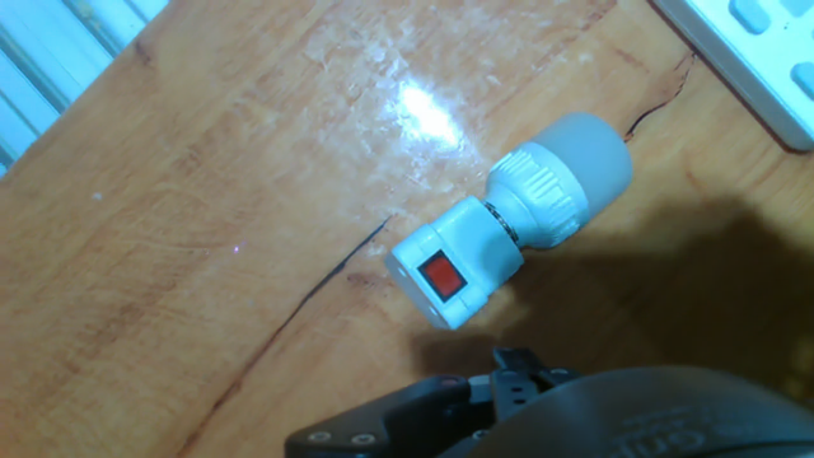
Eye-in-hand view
What's the overall length of the bulb?
A: 3 centimetres
B: 6 centimetres
C: 23 centimetres
D: 12 centimetres
D
depth from camera for the bulb
A: 42 centimetres
B: 9 centimetres
C: 25 centimetres
D: 15 centimetres
C
